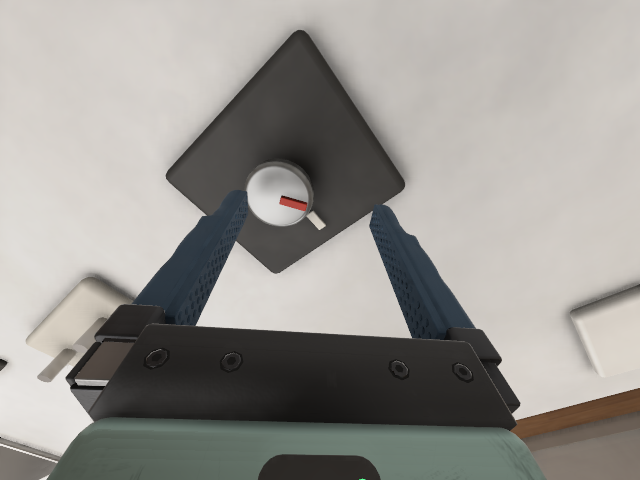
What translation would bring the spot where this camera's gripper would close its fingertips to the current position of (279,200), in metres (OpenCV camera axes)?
(-0.024, -0.009, 0.022)

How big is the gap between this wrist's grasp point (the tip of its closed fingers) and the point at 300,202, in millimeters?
22

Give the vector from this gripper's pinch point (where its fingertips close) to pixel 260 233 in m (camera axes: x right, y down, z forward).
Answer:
(-0.050, 0.014, 0.074)

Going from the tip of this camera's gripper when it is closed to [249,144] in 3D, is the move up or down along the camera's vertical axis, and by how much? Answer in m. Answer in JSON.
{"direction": "up", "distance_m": 0.054}

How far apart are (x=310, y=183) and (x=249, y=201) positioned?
0.05 m

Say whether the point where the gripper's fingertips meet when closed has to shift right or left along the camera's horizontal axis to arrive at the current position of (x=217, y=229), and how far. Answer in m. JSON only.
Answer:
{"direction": "left", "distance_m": 0.041}

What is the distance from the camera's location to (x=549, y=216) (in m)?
0.24

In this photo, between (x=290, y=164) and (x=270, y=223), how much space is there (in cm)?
4.9

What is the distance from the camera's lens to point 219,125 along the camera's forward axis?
0.629ft

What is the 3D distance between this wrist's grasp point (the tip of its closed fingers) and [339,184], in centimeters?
5.8

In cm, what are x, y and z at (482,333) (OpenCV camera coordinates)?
(5.2, 3.0, 8.1)

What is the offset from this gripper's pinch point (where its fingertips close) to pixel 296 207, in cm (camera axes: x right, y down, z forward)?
(-1.1, -0.4, 2.0)

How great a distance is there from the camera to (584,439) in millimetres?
1883

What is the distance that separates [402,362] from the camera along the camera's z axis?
0.06m

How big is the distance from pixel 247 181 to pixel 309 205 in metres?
0.05

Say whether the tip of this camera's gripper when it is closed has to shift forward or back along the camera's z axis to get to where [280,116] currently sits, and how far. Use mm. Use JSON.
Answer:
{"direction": "forward", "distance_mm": 20}

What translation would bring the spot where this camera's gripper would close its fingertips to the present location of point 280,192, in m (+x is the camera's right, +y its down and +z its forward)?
(-0.023, -0.015, 0.019)

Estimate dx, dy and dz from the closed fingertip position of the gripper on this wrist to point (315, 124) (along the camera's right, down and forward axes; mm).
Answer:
(3, -66, 22)

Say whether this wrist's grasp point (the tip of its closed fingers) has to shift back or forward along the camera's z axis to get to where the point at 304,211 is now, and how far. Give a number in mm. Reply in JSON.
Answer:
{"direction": "forward", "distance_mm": 26}

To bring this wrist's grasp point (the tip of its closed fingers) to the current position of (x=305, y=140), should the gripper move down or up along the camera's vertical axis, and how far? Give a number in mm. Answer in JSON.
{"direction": "up", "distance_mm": 56}
